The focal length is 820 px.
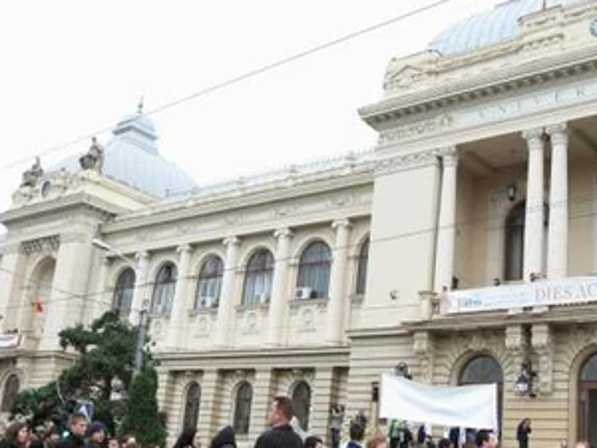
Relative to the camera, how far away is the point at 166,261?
4014cm

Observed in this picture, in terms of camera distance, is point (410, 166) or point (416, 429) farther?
point (410, 166)

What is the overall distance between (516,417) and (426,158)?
9429mm

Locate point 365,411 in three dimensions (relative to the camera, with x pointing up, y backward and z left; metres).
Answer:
(-5.96, -25.91, -2.13)

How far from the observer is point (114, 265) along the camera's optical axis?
42.3 meters

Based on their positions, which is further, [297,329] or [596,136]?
[297,329]

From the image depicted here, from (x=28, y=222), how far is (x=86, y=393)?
19.0 meters

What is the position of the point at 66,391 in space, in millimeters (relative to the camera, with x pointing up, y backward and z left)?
(-5603, -28228, 7679)

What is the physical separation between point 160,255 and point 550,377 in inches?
922

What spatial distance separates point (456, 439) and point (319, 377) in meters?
11.6

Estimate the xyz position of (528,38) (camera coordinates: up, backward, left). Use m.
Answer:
(5.75, -25.24, -7.14)

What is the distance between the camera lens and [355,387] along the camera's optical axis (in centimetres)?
2625

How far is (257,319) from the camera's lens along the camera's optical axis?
3495 centimetres

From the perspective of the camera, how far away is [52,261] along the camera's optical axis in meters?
44.1

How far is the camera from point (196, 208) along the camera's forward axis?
3870 centimetres

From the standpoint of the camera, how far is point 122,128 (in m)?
52.4

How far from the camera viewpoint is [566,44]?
2437 cm

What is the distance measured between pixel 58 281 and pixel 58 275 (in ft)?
1.05

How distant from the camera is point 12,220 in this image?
45.8 m

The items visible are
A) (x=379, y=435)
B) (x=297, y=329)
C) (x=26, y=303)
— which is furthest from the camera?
(x=26, y=303)

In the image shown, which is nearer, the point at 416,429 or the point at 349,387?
the point at 416,429

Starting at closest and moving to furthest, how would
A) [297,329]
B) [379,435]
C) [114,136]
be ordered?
[379,435], [297,329], [114,136]

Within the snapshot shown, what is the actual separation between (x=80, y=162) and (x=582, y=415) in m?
30.4
